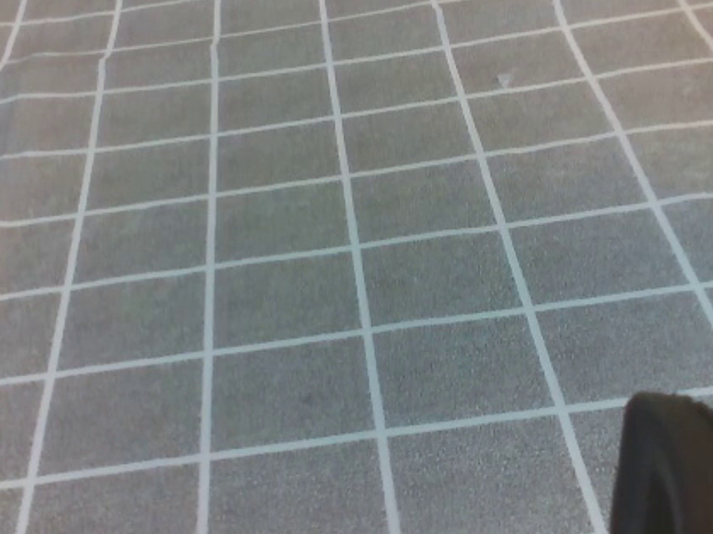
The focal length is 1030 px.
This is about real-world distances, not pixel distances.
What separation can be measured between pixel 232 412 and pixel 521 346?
0.289 feet

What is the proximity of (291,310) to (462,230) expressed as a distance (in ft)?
0.218

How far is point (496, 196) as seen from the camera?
36.6 cm

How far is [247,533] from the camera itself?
0.269 meters

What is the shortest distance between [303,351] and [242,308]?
0.029 meters

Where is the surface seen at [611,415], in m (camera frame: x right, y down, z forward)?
(0.070, 0.041, 0.289)

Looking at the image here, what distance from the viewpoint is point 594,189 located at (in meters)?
0.364

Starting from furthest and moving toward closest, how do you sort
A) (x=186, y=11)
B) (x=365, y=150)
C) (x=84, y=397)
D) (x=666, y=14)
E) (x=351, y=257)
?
(x=186, y=11)
(x=666, y=14)
(x=365, y=150)
(x=351, y=257)
(x=84, y=397)

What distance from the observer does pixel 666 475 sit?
9.5cm

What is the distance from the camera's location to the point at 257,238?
1.177ft

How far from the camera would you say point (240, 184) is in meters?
0.384

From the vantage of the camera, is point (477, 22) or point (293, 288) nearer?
point (293, 288)

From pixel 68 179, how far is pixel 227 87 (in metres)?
0.082

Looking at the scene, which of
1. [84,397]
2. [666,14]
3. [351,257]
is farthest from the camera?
[666,14]

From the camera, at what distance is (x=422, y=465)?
280 mm

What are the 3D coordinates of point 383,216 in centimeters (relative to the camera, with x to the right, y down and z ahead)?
(1.0, -1.8, 36.2)

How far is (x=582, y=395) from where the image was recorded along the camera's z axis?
11.60 inches

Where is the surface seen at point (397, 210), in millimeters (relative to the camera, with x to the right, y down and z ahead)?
(14, -20, 365)

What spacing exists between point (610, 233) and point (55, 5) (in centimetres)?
31.2

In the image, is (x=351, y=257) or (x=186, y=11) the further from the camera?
(x=186, y=11)

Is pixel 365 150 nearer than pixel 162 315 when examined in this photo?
No

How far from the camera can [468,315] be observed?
32.2 centimetres

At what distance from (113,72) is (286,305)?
18.1 centimetres
